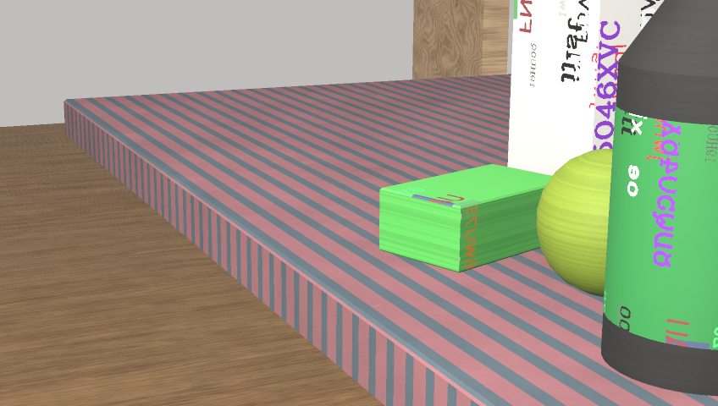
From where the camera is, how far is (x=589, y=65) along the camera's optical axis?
531mm

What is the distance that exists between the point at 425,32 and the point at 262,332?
1.05m

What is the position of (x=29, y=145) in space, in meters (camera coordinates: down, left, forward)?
(-0.204, 1.176, 4.234)

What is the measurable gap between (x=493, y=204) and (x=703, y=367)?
0.484 ft

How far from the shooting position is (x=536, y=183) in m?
0.52

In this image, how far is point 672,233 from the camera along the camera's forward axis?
0.36m

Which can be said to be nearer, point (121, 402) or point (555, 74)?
point (555, 74)

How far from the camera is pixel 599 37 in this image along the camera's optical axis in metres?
0.52

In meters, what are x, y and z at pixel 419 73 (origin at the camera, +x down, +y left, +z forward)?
(-0.342, -0.159, 3.120)

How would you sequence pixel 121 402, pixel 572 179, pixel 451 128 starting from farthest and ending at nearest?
1. pixel 121 402
2. pixel 451 128
3. pixel 572 179

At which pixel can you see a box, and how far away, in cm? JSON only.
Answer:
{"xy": [462, 216], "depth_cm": 48.0}

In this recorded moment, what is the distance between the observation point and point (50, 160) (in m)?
4.00

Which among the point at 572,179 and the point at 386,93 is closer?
the point at 572,179

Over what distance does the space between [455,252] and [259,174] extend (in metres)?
0.21

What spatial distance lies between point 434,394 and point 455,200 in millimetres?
121

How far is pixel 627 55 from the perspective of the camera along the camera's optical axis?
0.37 m

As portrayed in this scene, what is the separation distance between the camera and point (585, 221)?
43.1cm

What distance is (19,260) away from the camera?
285.9 cm
